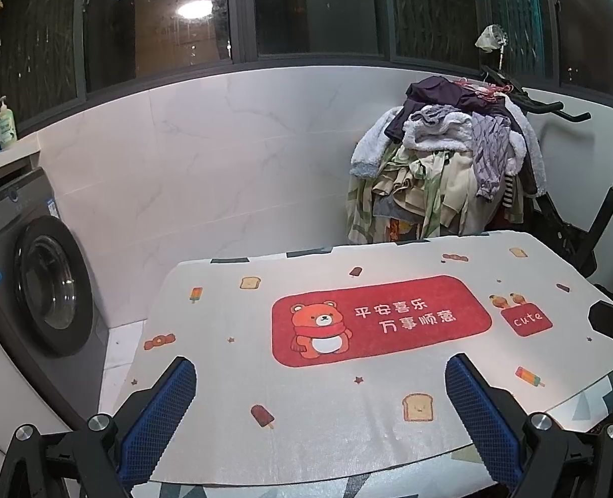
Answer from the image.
the red bear panel at pixel [377, 319] vs the table at pixel [320, 437], which is further away -> red bear panel
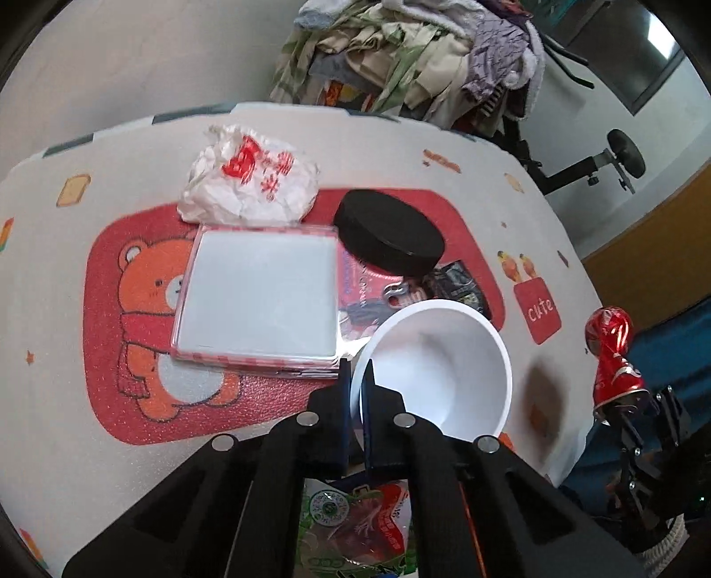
the flat white-lidded box at pixel [258, 298] vs point [499, 166], which is further away -> point [499, 166]
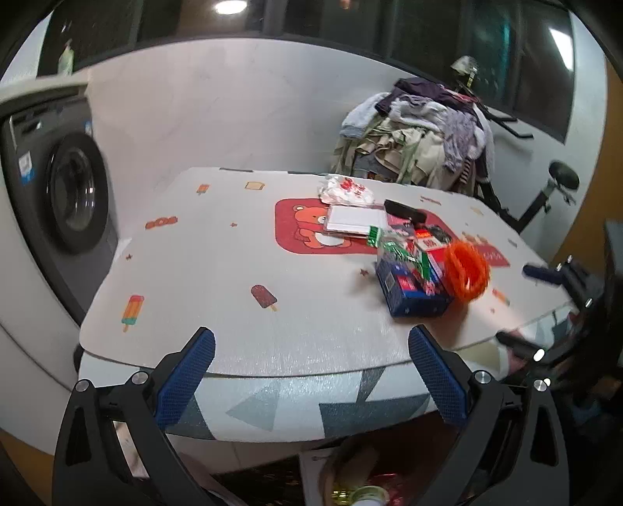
the white table at pixel [218, 249] vs point [446, 93], which is further away -> point [446, 93]
